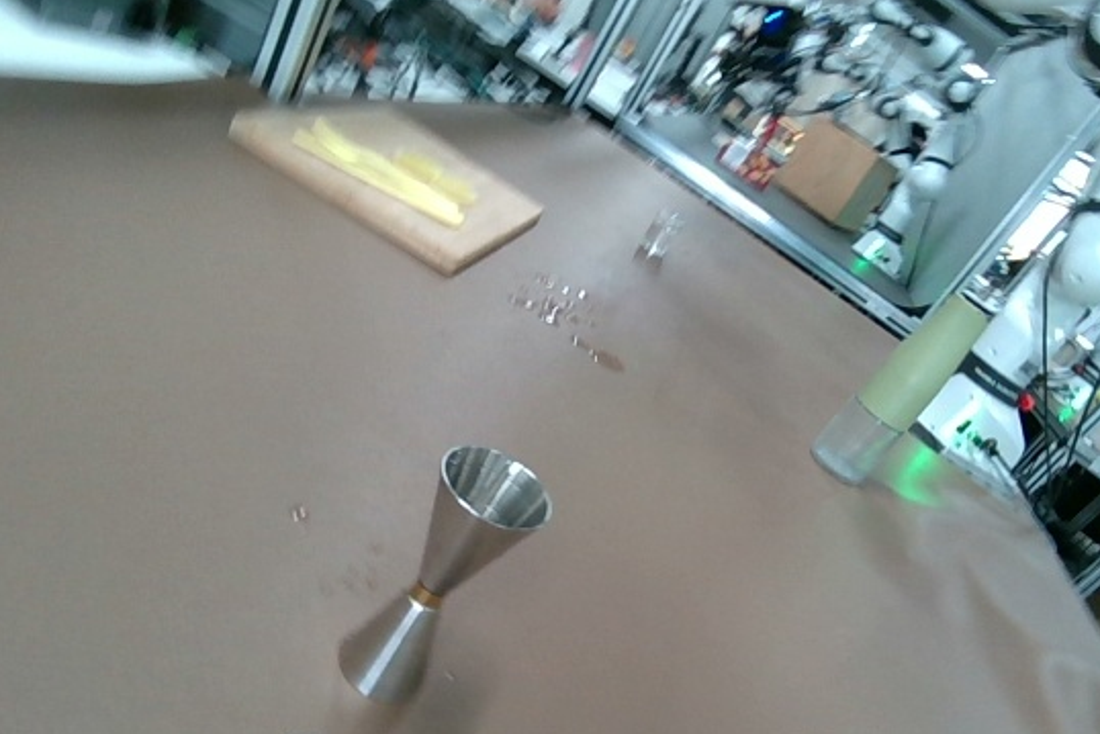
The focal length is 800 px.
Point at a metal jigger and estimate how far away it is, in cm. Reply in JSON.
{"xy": [493, 503], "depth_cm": 33.3}
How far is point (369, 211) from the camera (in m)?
0.732
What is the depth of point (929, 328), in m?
0.851
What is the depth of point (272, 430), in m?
0.447
